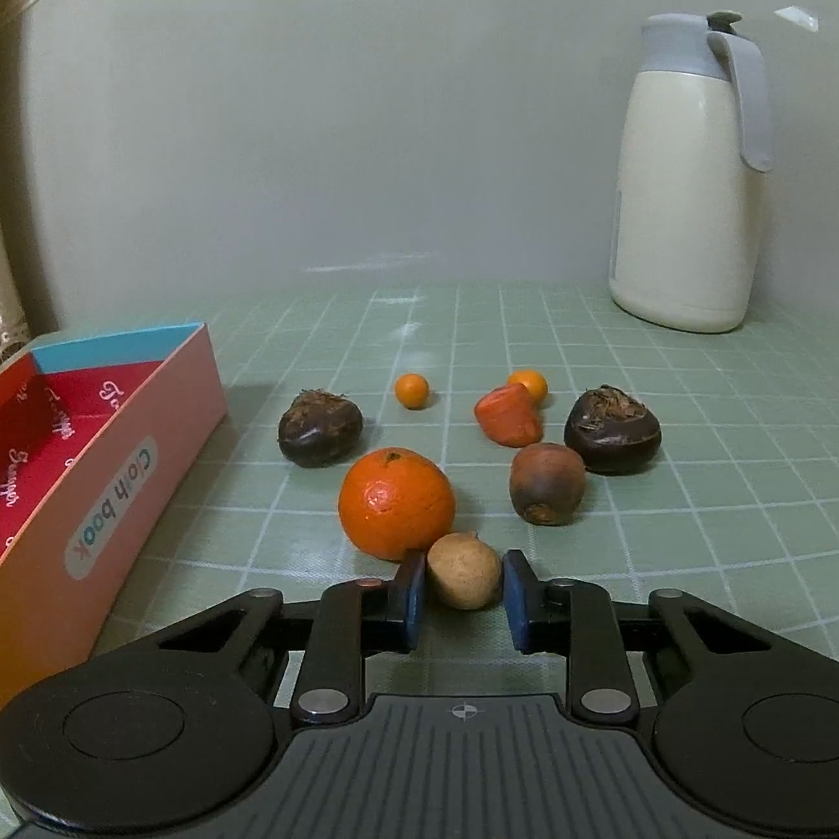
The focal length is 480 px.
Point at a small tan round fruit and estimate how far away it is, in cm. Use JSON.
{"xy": [464, 570], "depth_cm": 13.8}
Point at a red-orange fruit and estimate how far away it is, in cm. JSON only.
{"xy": [508, 415], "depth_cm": 22.8}
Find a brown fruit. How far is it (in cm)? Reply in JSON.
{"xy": [546, 483], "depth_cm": 17.5}
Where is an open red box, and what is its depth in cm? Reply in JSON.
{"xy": [104, 478], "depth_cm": 14.8}
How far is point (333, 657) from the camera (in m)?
0.072
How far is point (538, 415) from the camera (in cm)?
25.4
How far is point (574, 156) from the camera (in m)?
0.391
